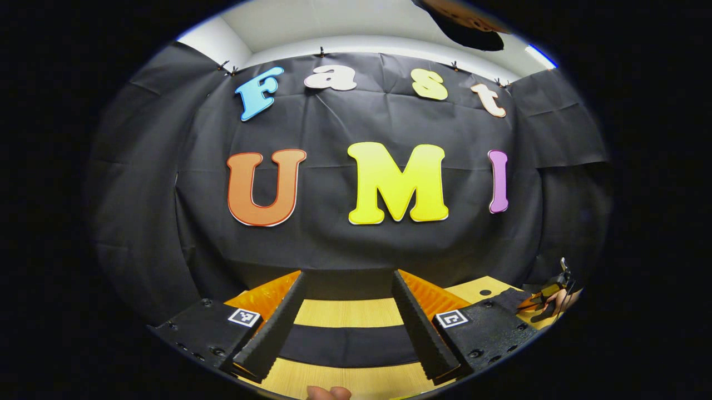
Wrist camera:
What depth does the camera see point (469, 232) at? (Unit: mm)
597 millimetres, roughly.
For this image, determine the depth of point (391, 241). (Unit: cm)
57.1 centimetres.
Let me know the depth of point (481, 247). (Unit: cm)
It's 62.0 centimetres away.
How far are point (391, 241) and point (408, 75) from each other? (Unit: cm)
It comes to 80.9 centimetres.
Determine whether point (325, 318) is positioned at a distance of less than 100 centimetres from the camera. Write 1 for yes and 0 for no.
1
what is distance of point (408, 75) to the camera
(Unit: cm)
Roughly 58.3 centimetres from the viewpoint.
